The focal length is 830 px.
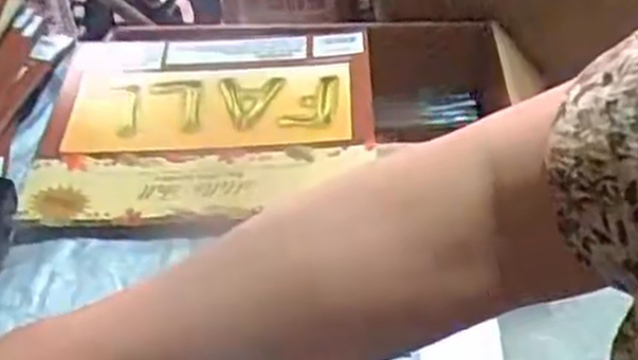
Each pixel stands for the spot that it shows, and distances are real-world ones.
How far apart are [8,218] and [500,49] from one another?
113.8 centimetres

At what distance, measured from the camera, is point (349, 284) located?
335 mm

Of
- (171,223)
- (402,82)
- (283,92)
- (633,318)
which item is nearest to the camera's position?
(633,318)

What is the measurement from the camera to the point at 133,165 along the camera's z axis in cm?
46.8

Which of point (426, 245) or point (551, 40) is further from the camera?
point (551, 40)

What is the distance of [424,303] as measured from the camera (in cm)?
34.3

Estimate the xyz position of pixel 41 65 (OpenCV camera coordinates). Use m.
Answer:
(-0.181, -0.075, 0.537)

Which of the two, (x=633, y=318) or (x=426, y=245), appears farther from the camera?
(x=426, y=245)

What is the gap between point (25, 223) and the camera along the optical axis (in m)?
0.440

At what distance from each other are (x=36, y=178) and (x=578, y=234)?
295 millimetres

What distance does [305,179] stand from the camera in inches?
17.83

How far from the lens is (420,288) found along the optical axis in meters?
0.340

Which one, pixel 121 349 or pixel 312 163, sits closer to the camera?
pixel 121 349

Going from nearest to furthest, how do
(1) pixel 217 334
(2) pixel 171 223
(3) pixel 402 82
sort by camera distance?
(1) pixel 217 334
(2) pixel 171 223
(3) pixel 402 82

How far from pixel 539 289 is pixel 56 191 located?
0.852 ft

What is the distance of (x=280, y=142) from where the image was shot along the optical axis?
1.546ft

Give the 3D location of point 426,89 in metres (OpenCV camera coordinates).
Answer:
(0.190, -0.160, 1.472)

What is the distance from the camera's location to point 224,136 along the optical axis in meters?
0.483

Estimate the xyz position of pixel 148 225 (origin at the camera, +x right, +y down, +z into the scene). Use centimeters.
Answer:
(-9.0, 2.4, 44.0)

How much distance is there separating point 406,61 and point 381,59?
2.01 inches

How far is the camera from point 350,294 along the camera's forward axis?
0.336m

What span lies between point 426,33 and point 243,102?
0.906 m

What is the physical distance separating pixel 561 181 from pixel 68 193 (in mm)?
267
